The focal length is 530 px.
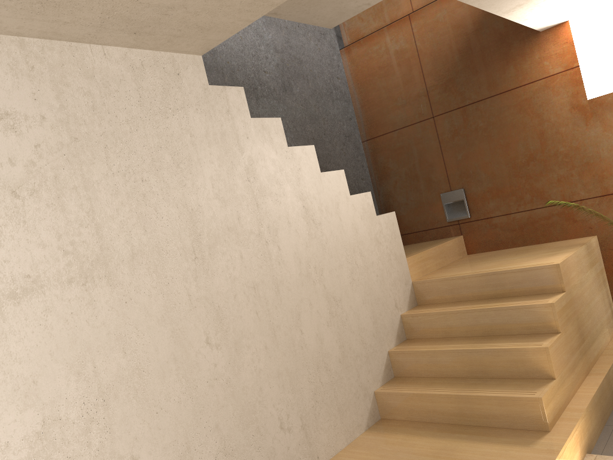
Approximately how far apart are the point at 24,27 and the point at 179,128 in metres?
0.78

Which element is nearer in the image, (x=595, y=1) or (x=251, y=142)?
(x=251, y=142)

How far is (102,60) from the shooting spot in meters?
2.38

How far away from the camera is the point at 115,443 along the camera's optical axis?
212 cm

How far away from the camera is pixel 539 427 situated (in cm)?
274

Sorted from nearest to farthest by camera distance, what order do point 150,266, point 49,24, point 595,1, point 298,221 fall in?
1. point 49,24
2. point 150,266
3. point 298,221
4. point 595,1

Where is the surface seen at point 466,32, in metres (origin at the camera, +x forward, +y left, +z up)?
(4.39, -1.32, 1.63)

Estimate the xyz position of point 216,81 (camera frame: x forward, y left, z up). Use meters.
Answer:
(3.95, 0.67, 1.11)

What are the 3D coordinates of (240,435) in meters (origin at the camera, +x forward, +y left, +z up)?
(2.58, 0.32, -0.99)

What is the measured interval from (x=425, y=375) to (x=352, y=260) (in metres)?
0.88

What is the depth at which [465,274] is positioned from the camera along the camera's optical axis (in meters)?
3.72

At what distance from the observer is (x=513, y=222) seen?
173 inches

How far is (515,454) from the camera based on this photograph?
2566mm

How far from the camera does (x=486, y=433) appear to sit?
9.34 feet

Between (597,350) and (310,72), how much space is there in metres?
3.19

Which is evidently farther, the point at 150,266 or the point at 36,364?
the point at 150,266

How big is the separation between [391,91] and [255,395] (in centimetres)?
325

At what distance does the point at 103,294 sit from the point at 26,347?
353 millimetres

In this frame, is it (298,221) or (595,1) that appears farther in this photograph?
(595,1)

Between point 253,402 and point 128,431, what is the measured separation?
2.23 feet

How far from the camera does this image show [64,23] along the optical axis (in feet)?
6.91

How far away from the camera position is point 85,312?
2.13 m

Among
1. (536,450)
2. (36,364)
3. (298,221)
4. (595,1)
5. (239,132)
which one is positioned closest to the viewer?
(36,364)
